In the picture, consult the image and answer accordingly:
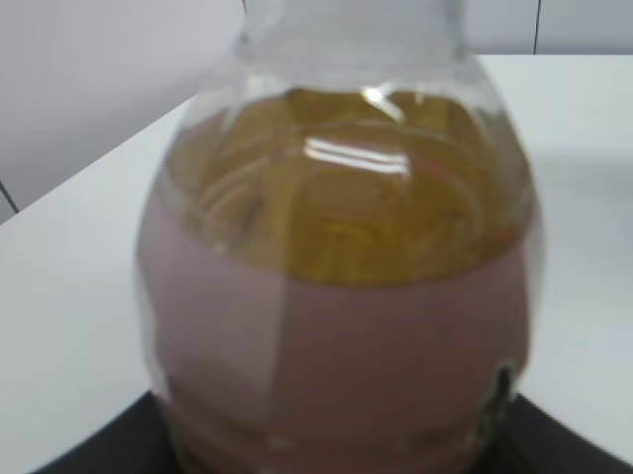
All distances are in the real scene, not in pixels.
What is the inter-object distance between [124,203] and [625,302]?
0.359 meters

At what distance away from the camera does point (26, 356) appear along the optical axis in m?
0.279

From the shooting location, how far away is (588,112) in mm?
423

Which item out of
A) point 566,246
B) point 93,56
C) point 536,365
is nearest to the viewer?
point 536,365

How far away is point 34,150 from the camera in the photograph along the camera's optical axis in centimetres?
49.4

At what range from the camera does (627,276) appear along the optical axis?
0.879ft

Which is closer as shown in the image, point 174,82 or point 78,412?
point 78,412

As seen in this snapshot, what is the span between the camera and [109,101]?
558 millimetres

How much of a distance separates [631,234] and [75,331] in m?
0.335

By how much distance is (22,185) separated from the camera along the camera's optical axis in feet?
1.605

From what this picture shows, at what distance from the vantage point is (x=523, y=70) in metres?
0.517

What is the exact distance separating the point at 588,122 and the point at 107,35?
0.489m

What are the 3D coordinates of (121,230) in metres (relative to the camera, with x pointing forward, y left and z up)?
(0.373, 0.149, -0.007)

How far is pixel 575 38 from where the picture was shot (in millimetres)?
556

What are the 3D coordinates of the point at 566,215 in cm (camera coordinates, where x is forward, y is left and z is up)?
(31.7, -16.1, 0.3)

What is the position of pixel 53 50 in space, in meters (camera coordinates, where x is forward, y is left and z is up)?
(0.494, 0.264, 0.172)

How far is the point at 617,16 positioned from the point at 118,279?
0.563m

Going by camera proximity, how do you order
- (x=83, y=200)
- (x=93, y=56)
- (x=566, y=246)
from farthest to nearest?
(x=93, y=56)
(x=83, y=200)
(x=566, y=246)

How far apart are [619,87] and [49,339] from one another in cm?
50.4

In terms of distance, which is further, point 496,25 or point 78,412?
point 496,25

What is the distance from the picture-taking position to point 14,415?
247mm

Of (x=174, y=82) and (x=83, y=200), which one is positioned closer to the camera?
(x=83, y=200)

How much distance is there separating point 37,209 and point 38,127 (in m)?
0.122
